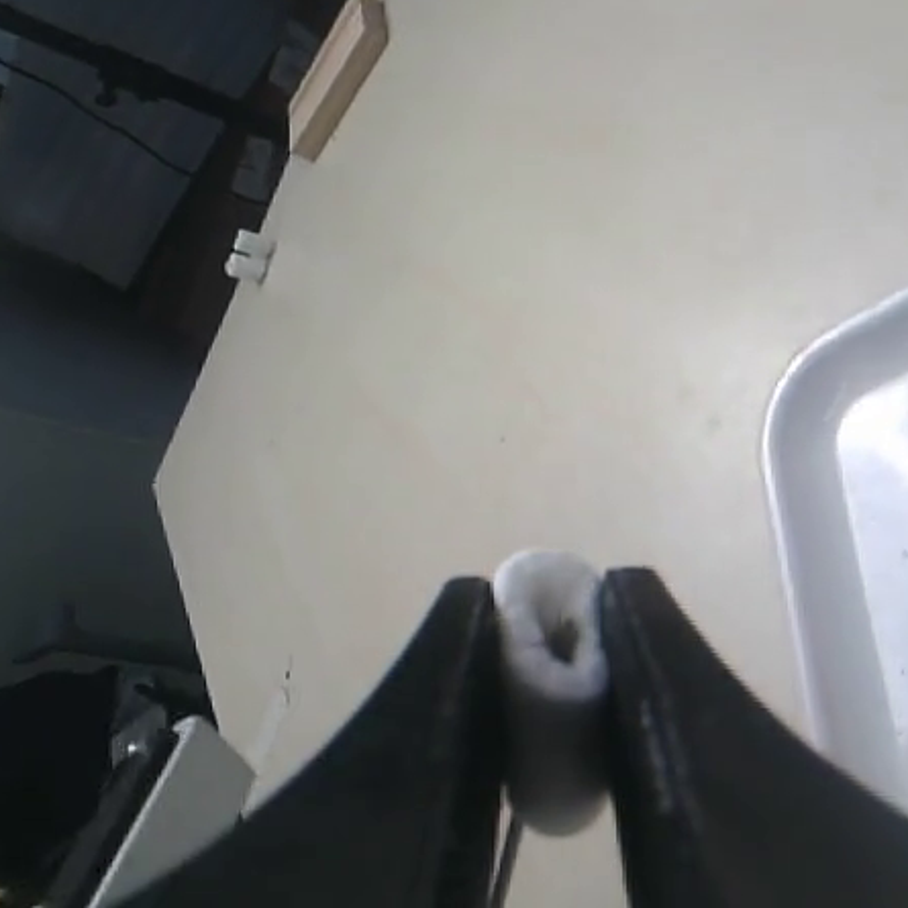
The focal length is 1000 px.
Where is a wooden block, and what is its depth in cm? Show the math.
Pixel: (347, 56)
Endpoints: (293, 152), (378, 1)
Size in the image = √((378 − 293)² + (152 − 1)²) = 173 px
Physical size ≈ 12.2 cm
Distance from the camera = focal length × physical size / size in the image = 1000 × 12.2 / 173 = 70.5 cm
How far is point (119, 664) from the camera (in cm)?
128.0
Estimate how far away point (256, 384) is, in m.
0.711
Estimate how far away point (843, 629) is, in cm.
24.9
